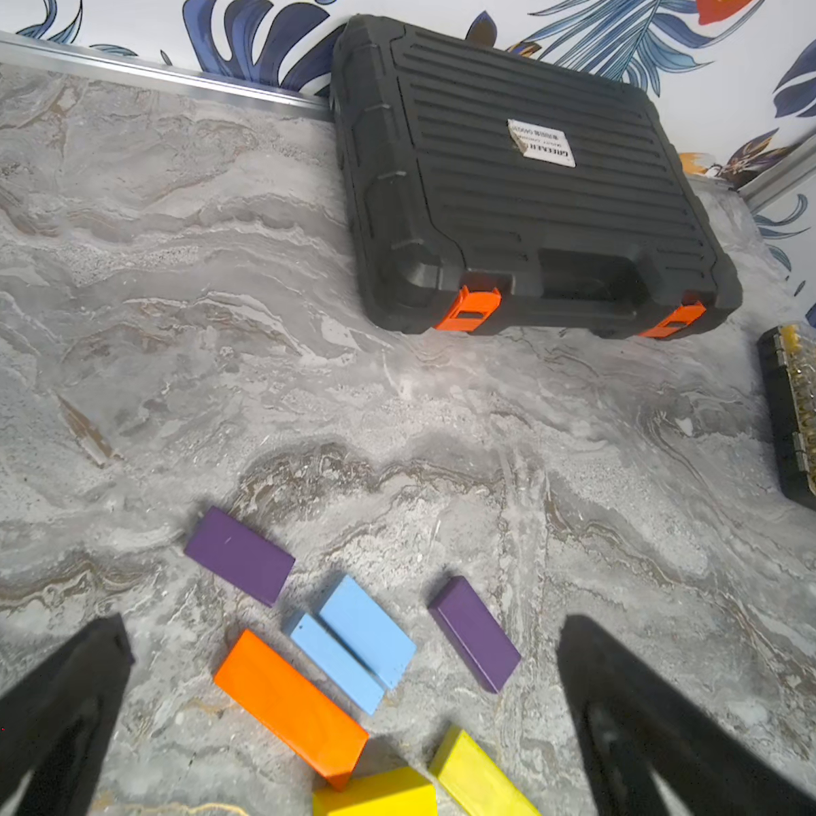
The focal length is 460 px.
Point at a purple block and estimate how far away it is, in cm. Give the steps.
Pixel: (241, 555)
Edge pixels: (194, 526), (284, 583)
Size in pixels = √((284 - 194)² + (583 - 526)²) = 107 px
Actual size ≈ 6.1 cm
Distance from the camera = focal length · actual size / size in pixels = 460 · 6.1 / 107 = 26.2 cm
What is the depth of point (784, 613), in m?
0.40
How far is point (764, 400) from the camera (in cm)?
49.8
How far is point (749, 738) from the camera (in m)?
0.34
